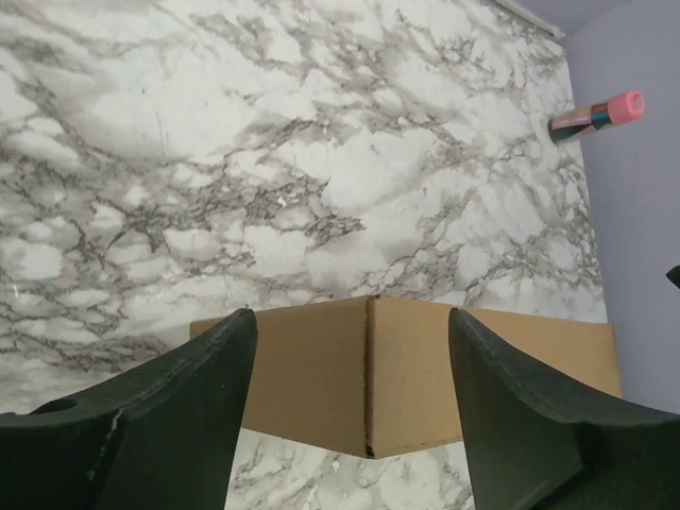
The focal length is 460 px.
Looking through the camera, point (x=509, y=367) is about 93 millimetres away.
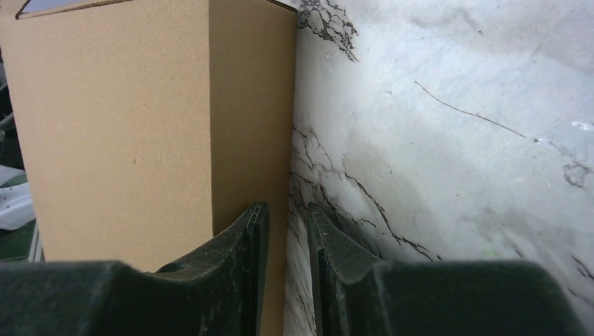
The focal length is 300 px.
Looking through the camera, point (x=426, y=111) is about 91 millimetres away.
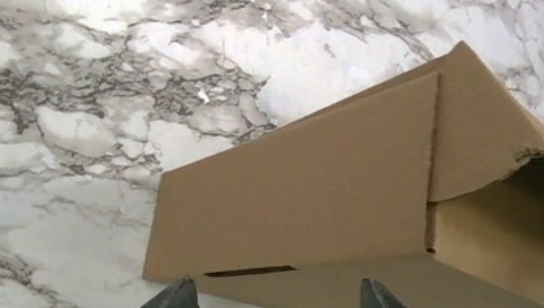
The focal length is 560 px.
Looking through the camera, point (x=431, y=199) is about 166 millimetres away.
